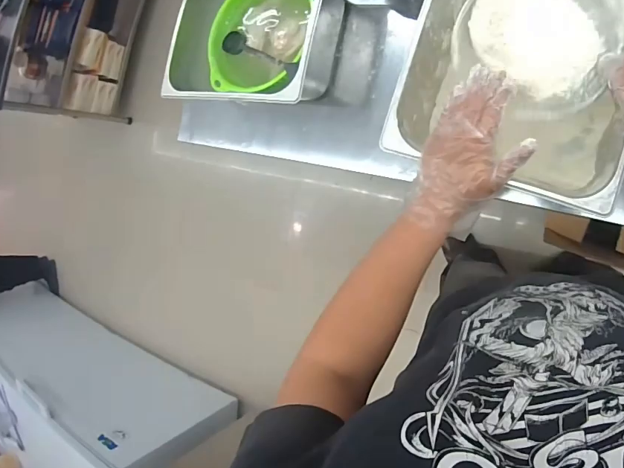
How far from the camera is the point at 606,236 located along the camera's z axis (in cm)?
80.6

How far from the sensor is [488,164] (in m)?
0.503

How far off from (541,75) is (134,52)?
8.078 ft

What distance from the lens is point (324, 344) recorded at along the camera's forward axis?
0.469 metres

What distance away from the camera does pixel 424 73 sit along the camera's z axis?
2.049ft

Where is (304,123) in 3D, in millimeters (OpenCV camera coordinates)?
(-19, -203, 840)

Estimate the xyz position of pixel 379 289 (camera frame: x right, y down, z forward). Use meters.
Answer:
(0.073, 0.060, 0.493)

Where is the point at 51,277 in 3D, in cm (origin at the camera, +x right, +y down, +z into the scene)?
(-182.8, 29.4, 275.2)

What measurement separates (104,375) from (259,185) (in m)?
1.255

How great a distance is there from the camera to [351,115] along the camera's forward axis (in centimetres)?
81.1

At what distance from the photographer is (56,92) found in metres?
2.296

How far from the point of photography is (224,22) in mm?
796

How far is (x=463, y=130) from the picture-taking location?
501 millimetres

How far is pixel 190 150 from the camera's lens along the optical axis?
2.342 meters

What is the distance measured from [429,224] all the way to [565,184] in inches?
10.11
